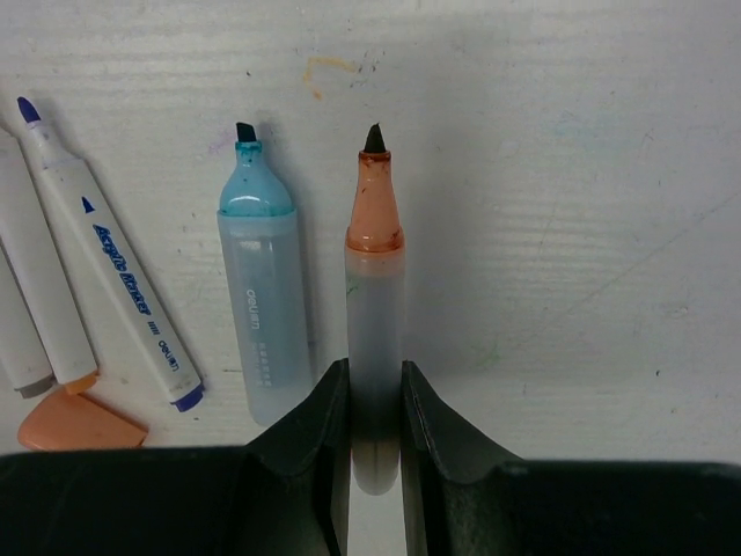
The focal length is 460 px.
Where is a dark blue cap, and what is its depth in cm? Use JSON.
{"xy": [193, 396], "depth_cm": 16.8}
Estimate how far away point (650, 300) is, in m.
0.140
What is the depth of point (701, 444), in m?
0.159
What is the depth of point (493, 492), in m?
0.038
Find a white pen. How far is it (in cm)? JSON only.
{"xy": [67, 185], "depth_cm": 13.6}
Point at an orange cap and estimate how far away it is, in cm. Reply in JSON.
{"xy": [67, 422], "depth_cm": 17.2}
